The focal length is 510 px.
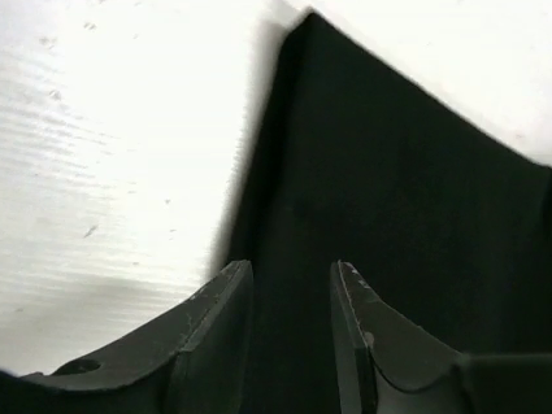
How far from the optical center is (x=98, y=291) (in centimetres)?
17.2

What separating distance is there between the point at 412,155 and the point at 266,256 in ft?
0.31

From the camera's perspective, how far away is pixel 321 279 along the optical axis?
0.701 feet

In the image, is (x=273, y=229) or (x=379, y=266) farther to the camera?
(x=379, y=266)

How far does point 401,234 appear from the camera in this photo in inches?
9.49

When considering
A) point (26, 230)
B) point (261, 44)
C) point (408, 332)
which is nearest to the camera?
point (408, 332)

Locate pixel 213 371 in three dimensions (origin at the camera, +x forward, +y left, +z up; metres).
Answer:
(0.100, 0.012, -0.033)

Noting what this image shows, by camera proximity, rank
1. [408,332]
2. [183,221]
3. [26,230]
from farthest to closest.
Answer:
[183,221] > [26,230] > [408,332]

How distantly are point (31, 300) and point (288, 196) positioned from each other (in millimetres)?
102

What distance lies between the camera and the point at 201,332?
0.09 m

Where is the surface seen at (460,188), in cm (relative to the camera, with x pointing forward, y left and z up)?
(26.6, -9.9, 1.0)

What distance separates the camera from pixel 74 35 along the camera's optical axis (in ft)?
0.55

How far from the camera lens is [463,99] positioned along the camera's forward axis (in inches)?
11.73

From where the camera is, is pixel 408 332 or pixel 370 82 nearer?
pixel 408 332

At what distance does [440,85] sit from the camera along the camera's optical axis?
285 millimetres

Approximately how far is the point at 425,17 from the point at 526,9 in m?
0.12

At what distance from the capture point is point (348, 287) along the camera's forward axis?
4.54 inches

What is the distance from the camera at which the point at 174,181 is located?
7.44 inches

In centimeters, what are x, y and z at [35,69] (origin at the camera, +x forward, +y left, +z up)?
(16.2, 7.5, 4.3)

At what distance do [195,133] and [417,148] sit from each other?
11.5 centimetres

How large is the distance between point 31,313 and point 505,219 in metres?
0.25

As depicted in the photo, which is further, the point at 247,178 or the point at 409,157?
the point at 409,157
